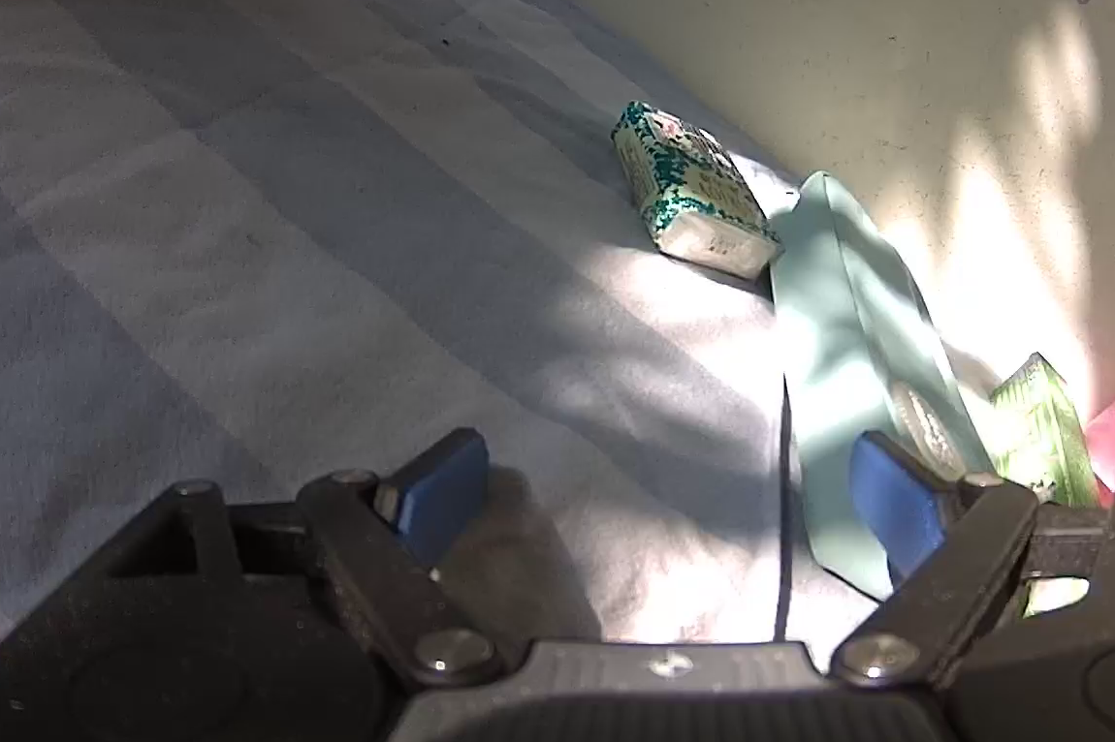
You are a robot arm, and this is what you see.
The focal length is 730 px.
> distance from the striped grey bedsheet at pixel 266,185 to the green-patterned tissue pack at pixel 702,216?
About 6.3 inches
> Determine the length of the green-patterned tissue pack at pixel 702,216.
About 3.4 inches
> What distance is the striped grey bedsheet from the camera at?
About 7.0 inches
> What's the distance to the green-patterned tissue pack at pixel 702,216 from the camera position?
About 10.9 inches
